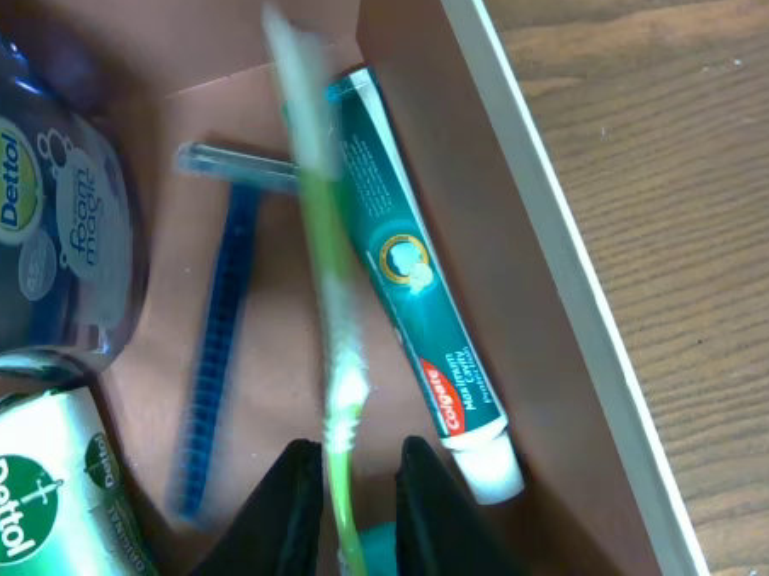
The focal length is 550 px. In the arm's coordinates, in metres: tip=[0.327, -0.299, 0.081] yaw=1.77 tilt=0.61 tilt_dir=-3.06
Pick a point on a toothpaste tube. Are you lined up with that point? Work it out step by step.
Toothpaste tube: pixel (385, 226)
Going straight down, the gripper lands at: (320, 412)
Error right in the image ~ 0.019 m
Error up in the image ~ 0.059 m
Image right, in the arm's axes = (cos(yaw), sin(yaw)) = (cos(1.77), sin(1.77)) = (-0.198, 0.980)
Image up, in the arm's axes = (-sin(yaw), cos(yaw)) = (-0.980, -0.198)
Move = error right * image right + error up * image up = 0.019 * (-0.198, 0.980) + 0.059 * (-0.980, -0.198) = (-0.062, 0.007) m
New position = tip + move = (0.327, -0.299) + (-0.062, 0.007) = (0.265, -0.292) m
Length of the move = sqrt((-0.062)**2 + 0.007**2) = 0.062 m
Lined up (within 0.02 m)? 0.062 >= 0.02, so no
